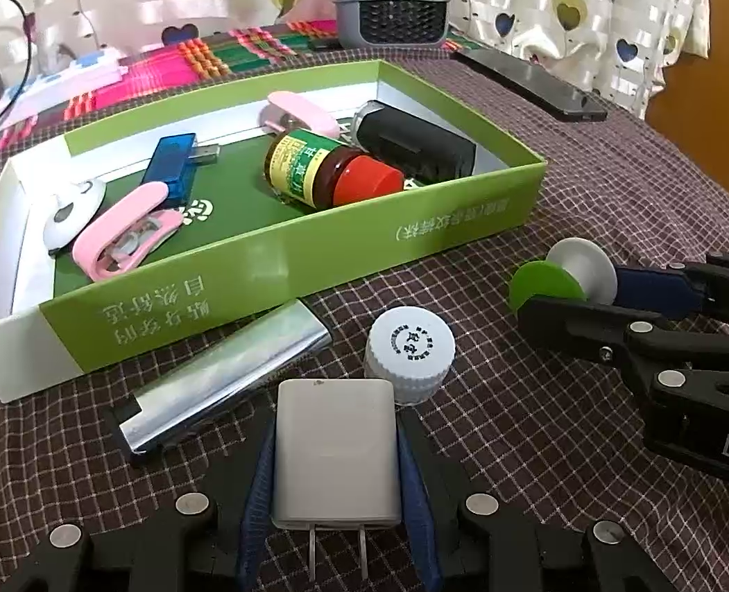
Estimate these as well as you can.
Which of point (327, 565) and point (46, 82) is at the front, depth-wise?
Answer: Point (327, 565)
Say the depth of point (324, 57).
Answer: 34.4 cm
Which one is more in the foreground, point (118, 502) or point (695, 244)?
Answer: Point (118, 502)
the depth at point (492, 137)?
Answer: 19.5 cm
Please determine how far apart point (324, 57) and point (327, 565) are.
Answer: 38.0 cm
